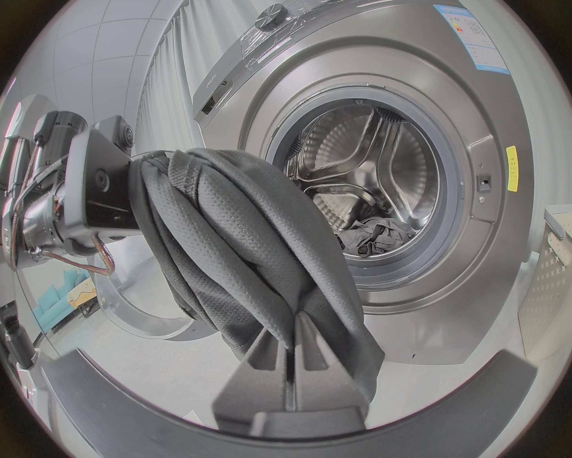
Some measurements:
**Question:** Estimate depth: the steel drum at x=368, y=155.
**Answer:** 39.9 cm

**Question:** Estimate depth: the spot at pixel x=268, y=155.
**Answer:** 26.1 cm

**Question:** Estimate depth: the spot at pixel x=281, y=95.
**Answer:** 20.5 cm

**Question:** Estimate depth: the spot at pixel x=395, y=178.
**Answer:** 39.1 cm

